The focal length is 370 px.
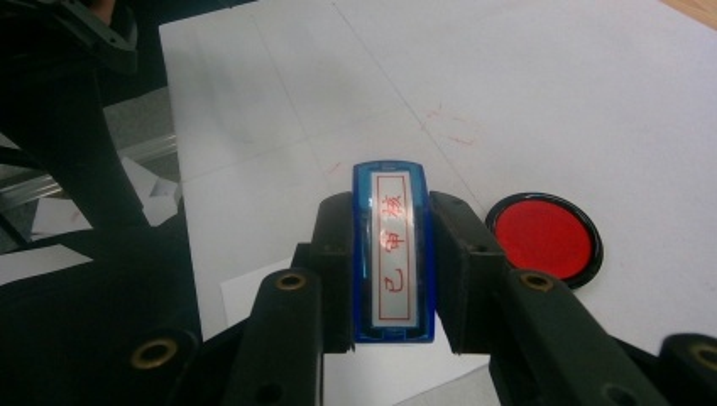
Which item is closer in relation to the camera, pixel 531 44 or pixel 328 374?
pixel 328 374

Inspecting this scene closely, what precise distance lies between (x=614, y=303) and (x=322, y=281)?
212 mm

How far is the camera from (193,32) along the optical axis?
416mm

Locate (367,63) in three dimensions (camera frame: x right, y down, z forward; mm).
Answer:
(10, -136, 359)

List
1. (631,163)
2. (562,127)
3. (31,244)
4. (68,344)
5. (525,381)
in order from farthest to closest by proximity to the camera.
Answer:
(31,244) → (562,127) → (631,163) → (68,344) → (525,381)

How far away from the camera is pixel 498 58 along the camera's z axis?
1.137 feet

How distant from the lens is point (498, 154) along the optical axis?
0.925 feet

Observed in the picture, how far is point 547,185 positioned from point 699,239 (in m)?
0.093

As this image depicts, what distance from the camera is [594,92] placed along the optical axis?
311mm

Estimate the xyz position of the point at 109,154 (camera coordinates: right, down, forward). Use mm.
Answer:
(-272, -52, 400)

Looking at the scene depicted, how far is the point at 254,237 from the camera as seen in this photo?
0.848ft

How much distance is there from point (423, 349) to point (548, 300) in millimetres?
157

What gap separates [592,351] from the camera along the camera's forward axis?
0.174 ft

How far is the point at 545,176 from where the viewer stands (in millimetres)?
266

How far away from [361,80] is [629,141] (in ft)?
0.740

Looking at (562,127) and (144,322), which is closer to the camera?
(144,322)

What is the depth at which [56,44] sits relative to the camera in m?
0.288
